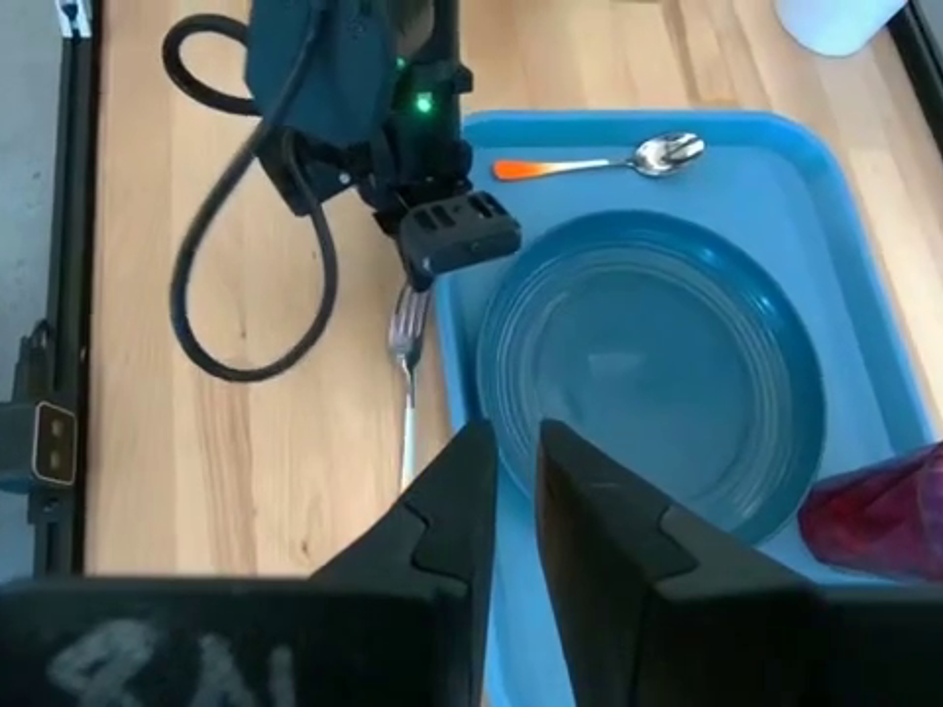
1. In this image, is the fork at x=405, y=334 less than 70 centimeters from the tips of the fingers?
Yep
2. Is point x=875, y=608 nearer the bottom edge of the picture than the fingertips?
Yep
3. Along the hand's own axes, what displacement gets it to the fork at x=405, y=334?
Left: 4.0 centimeters, down: 8.3 centimeters, forward: 31.2 centimeters
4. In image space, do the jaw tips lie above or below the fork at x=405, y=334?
Below
